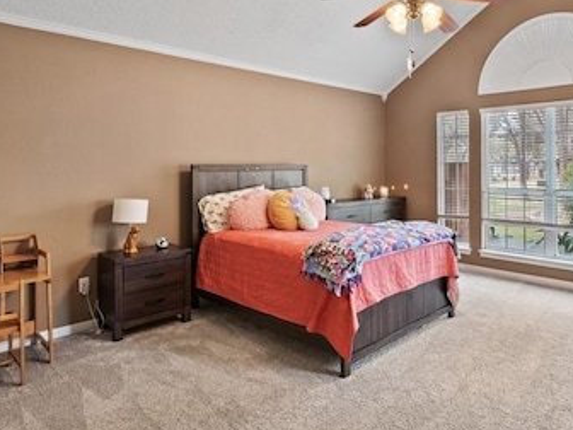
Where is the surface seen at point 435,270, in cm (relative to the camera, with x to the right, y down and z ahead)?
(131, 48, 374)

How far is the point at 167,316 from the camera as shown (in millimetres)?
4212

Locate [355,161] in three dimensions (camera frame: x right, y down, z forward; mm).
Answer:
(1020, -772, 6180)

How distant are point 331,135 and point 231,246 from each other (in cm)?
247

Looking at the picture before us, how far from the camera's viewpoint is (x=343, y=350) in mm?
3018

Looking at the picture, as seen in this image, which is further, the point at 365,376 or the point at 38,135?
the point at 38,135

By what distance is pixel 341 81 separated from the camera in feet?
19.0

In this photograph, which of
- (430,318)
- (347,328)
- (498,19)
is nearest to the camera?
(347,328)

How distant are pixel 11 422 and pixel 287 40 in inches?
150

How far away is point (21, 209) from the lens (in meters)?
3.85

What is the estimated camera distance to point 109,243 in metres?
4.28

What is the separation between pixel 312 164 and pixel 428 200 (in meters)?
1.72

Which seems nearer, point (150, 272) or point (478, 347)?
point (478, 347)

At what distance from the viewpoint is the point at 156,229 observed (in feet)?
15.0

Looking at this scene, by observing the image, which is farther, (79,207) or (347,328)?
(79,207)

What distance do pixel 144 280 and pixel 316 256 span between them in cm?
162

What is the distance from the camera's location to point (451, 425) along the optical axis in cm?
241

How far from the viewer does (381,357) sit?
3.30m

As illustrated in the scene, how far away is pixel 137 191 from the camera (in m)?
4.39

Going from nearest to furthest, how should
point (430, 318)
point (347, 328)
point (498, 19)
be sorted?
point (347, 328) → point (430, 318) → point (498, 19)

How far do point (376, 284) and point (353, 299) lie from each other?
0.93ft

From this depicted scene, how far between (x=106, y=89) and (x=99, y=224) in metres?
1.18

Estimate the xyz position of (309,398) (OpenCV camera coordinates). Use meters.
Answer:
(0.17, 1.10, 2.83)
